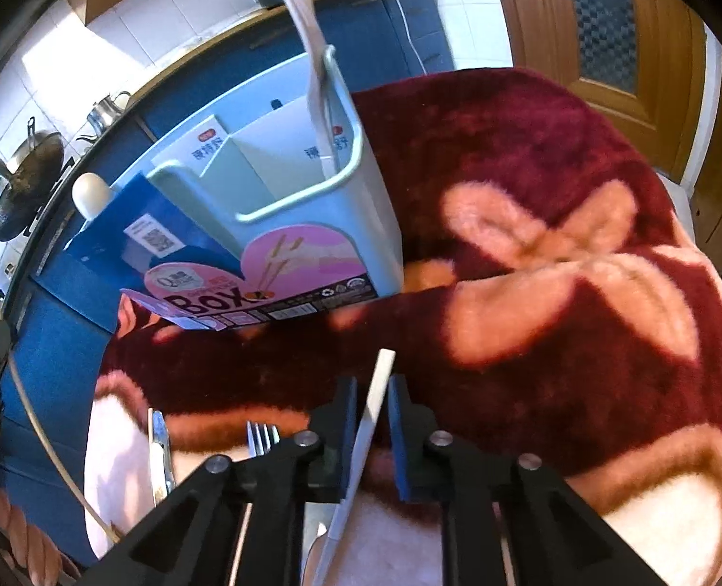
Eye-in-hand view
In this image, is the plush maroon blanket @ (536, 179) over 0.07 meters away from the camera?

yep

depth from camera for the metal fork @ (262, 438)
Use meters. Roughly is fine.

0.12 meters

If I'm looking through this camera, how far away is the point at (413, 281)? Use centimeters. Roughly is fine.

17 centimeters

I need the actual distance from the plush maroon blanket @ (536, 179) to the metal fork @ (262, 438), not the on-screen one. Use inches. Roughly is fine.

9 inches

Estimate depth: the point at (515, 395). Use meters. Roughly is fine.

0.10 meters

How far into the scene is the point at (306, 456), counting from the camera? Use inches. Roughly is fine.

3 inches

